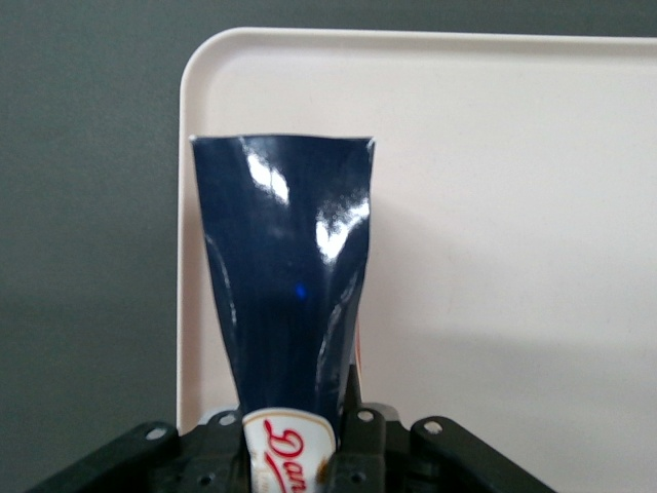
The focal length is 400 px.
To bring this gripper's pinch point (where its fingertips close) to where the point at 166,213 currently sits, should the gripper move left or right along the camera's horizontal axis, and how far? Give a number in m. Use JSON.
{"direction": "left", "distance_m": 0.077}

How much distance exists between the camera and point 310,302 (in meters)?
0.09

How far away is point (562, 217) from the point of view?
0.21 metres

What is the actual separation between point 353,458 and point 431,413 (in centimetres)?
14.4

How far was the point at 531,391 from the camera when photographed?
0.716ft

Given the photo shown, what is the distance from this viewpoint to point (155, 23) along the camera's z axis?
0.21 meters

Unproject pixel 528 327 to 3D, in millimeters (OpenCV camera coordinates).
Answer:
(108, 41, 217)

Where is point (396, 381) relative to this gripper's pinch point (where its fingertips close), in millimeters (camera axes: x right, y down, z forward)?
(48, 19, 55)

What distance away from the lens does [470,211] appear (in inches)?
8.43

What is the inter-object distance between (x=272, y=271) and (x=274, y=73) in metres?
0.16

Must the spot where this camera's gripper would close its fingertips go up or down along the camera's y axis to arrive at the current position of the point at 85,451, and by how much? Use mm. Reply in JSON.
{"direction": "down", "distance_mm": 59}

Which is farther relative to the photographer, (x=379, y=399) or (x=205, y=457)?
(x=379, y=399)

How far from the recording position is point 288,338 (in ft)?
0.30

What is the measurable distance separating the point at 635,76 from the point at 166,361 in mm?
296

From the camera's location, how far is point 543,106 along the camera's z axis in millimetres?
211

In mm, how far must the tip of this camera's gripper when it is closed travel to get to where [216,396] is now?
79

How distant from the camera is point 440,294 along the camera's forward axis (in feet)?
0.71

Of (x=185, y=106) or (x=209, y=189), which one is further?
(x=185, y=106)

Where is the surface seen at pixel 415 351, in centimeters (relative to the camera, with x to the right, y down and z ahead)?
(4.6, 5.5, 21.8)

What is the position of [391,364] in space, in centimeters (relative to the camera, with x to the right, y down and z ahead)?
(3.3, 6.1, 21.8)

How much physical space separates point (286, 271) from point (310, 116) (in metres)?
0.14

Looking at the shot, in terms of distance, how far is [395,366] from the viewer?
218 mm

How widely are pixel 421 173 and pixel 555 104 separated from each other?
80mm

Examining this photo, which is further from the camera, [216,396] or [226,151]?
[216,396]

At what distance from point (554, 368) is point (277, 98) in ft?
0.69
